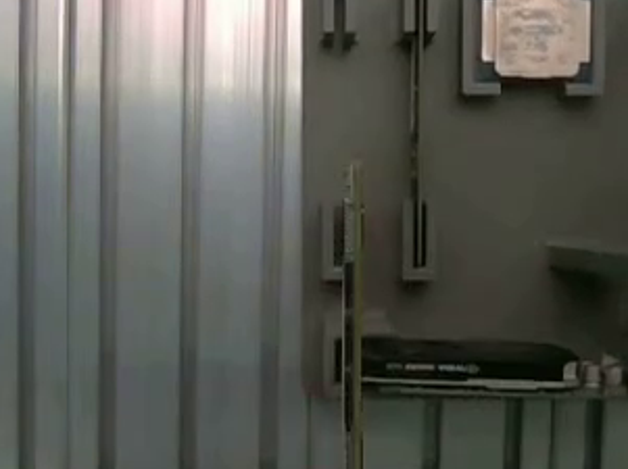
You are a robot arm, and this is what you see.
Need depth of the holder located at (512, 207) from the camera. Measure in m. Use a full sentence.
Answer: The estimated depth of the holder located at (512, 207) from the camera is 0.387 metres.
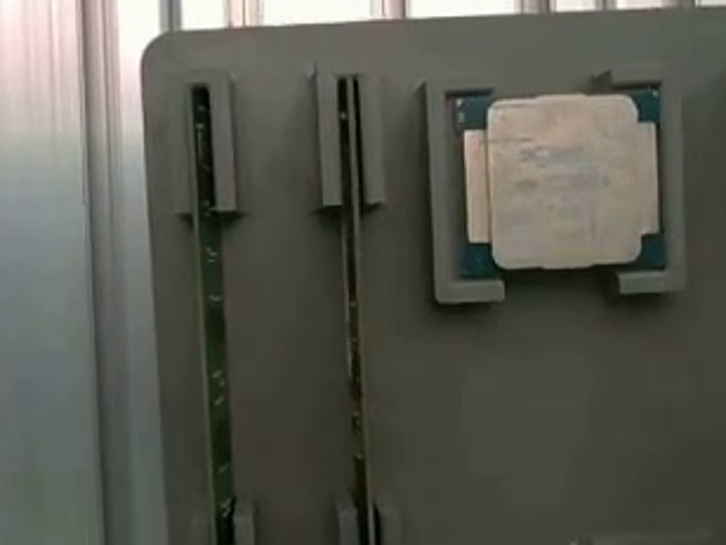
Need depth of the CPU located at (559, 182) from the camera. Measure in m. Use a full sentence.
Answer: The estimated depth of the CPU located at (559, 182) from the camera is 0.239 metres.
